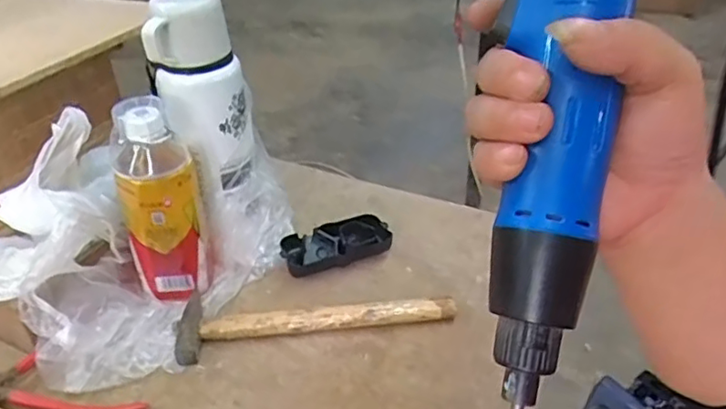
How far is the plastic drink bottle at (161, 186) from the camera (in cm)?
53.1
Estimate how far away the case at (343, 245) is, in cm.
60.7
